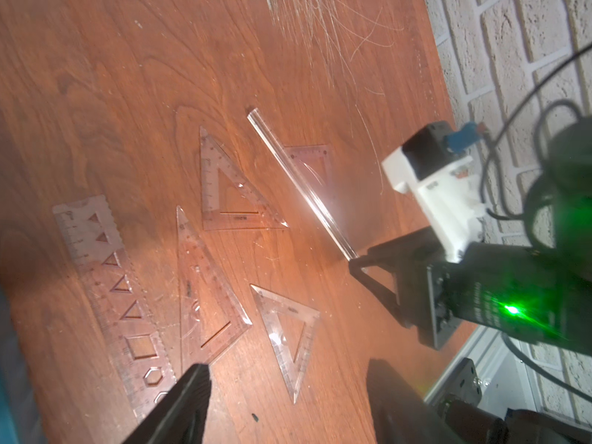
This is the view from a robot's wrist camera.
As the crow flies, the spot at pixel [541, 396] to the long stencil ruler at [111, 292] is 80.5 centimetres.
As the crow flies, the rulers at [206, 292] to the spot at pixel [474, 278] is 20.6 centimetres.
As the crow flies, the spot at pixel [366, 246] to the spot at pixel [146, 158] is 24.5 centimetres.
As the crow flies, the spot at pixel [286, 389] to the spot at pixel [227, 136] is 23.3 centimetres.
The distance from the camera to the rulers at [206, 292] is 20.9 centimetres.
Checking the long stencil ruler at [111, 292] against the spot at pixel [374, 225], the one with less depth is the long stencil ruler at [111, 292].
